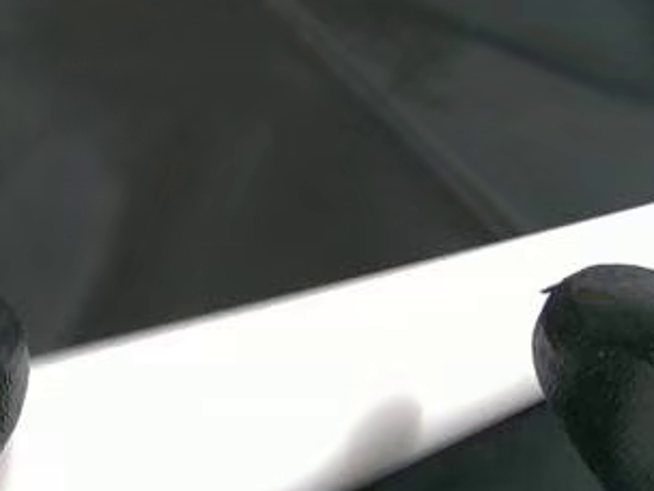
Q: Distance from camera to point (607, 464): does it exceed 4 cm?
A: yes
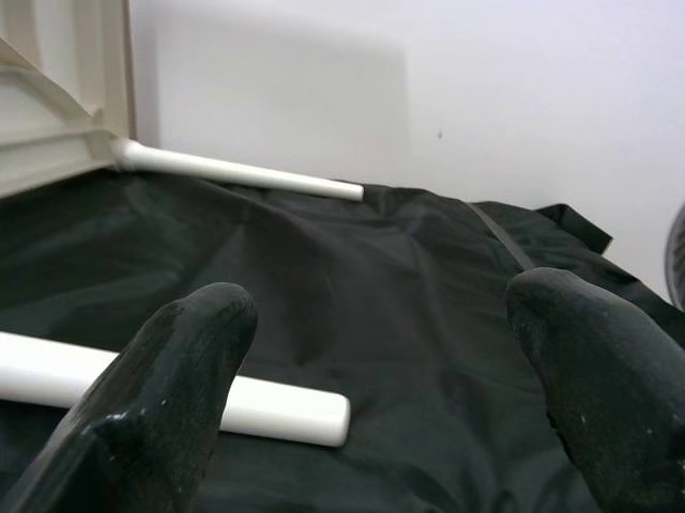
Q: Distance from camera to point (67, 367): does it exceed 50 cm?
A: no
